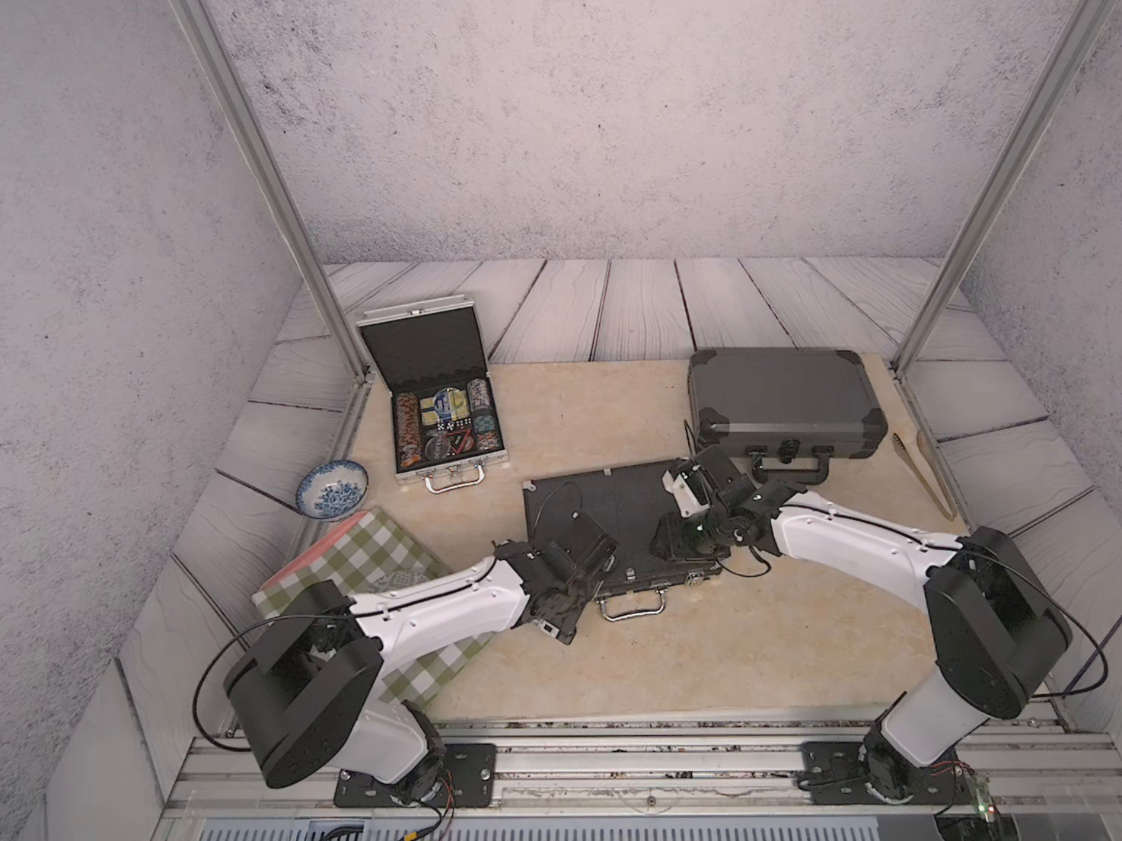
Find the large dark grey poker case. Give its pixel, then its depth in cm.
(791, 411), 102.6 cm
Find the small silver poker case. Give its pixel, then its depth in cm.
(447, 432), 110.1 cm
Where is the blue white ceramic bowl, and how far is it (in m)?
(333, 489), 1.018 m
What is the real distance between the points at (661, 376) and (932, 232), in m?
0.561
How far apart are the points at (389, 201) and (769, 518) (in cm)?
80.7
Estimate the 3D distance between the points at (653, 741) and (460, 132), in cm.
94.0
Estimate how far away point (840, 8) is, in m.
0.780
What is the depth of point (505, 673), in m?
0.835
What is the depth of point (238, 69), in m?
0.827
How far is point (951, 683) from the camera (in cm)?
49.1
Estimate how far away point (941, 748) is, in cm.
58.5
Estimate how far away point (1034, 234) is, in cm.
89.9
